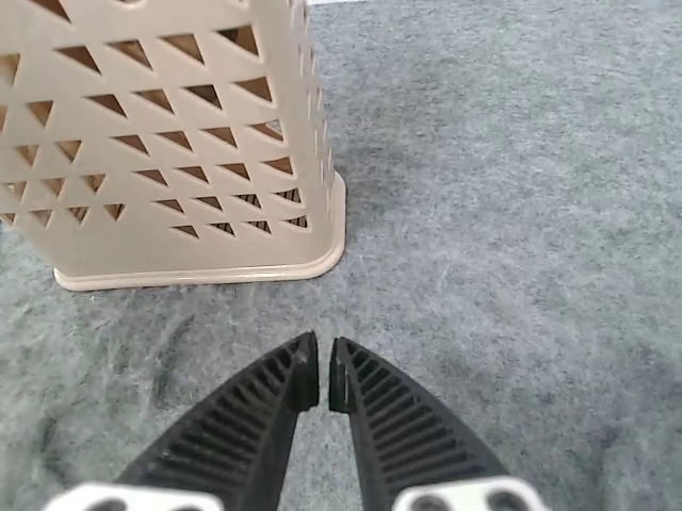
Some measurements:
The basket at (181,139) is at a depth of 6.3 inches.
The spot at pixel (372,58) is at a depth of 12.8 inches.
The spot at pixel (451,374) is at a depth of 7.3 inches.
The spot at pixel (577,381) is at a depth of 7.0 inches.
The spot at pixel (624,299) is at a depth of 7.6 inches.
The spot at pixel (60,29) is at a depth of 5.1 inches.
